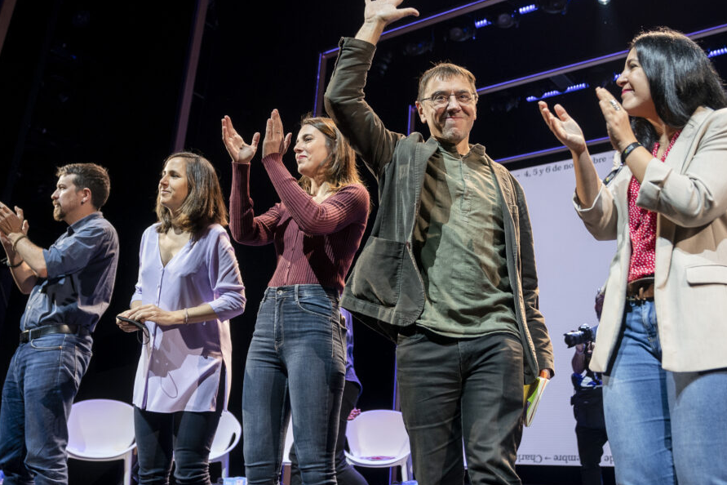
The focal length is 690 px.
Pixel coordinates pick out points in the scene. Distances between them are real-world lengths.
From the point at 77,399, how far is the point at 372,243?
427 cm

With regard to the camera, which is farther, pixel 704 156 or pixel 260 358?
pixel 260 358

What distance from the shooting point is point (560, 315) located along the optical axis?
258 inches

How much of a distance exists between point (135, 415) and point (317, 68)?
4531mm

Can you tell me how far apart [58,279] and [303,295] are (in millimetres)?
1411

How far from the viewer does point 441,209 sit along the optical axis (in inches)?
79.9

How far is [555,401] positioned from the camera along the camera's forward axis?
6.46m

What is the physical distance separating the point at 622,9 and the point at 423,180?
4.91m

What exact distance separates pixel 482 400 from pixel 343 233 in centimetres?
105

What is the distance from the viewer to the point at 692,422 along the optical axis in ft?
4.77

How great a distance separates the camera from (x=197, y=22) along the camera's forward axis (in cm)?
618

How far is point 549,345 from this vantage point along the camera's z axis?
6.63 feet

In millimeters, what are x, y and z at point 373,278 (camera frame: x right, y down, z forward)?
(27, 100, 1902)

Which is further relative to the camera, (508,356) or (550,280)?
(550,280)

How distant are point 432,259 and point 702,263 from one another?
28.1 inches

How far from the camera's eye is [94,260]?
10.9 ft

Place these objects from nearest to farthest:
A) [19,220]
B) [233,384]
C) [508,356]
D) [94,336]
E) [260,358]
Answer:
[508,356]
[260,358]
[19,220]
[94,336]
[233,384]

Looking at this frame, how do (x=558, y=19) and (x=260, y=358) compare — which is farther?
(x=558, y=19)

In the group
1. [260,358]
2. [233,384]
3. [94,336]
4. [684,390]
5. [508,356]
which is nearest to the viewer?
[684,390]

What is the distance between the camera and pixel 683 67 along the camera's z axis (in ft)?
5.52

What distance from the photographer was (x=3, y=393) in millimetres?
3149

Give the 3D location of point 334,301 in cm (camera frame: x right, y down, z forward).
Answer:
(-11, 22, 257)

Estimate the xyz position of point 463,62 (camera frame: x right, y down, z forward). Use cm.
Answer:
(102, -182, 696)
